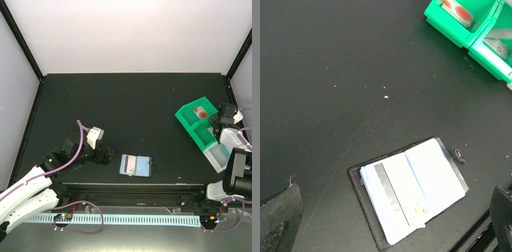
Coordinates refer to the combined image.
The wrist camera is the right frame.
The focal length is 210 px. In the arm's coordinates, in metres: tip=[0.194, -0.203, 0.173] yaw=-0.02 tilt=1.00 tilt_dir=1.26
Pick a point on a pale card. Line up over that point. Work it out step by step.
Pale card: at (390, 191)
Spot straight below the gripper: (337, 220)
Gap right in the image ≈ 0.058 m
Gap up in the image ≈ 0.035 m
Image right, in the arm's axes = (cos(yaw), sin(yaw)) = (cos(-0.02), sin(-0.02)) = (1.000, -0.020)
Image up, in the arm's axes = (-sin(yaw), cos(yaw)) = (0.020, 1.000)
Move = gap right · image right + gap up · image up = 0.058 · (1.000, -0.020) + 0.035 · (0.020, 1.000) = (0.059, 0.034) m
Goal = tip + move = (0.194, -0.203) + (0.059, 0.034) = (0.253, -0.169) m
Distance to move = √(0.059² + 0.034²) = 0.068 m
Lined up before the move (within 0.02 m)? 0.068 ≥ 0.02, so no
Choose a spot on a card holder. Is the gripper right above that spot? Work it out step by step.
Card holder: at (360, 197)
Spot straight below the gripper: (337, 220)
Gap right in the image ≈ 0.023 m
Gap up in the image ≈ 0.027 m
Image right, in the arm's axes = (cos(yaw), sin(yaw)) = (cos(-0.02), sin(-0.02)) = (1.000, -0.020)
Image up, in the arm's axes = (-sin(yaw), cos(yaw)) = (0.020, 1.000)
Move = gap right · image right + gap up · image up = 0.023 · (1.000, -0.020) + 0.027 · (0.020, 1.000) = (0.024, 0.027) m
Goal = tip + move = (0.194, -0.203) + (0.024, 0.027) = (0.218, -0.176) m
Distance to move = √(0.024² + 0.027²) = 0.036 m
Lined up (within 0.02 m)? 0.036 ≥ 0.02, so no
